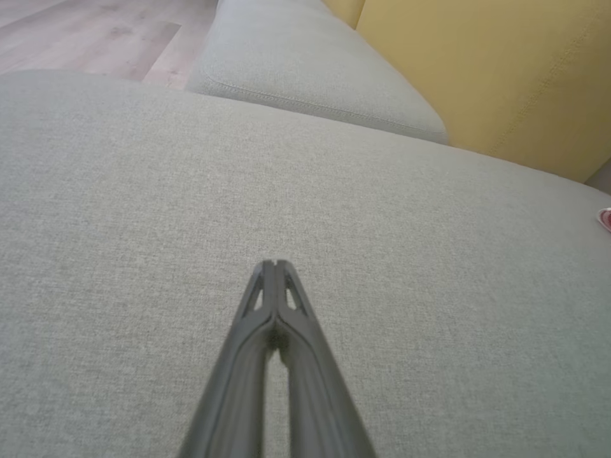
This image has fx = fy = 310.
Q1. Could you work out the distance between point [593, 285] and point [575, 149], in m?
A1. 0.50 m

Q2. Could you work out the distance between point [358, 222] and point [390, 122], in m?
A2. 0.44 m

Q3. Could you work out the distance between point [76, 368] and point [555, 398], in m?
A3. 0.29 m

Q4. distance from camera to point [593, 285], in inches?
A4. 12 in

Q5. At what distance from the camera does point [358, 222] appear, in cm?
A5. 27 cm

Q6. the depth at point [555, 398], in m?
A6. 0.21 m

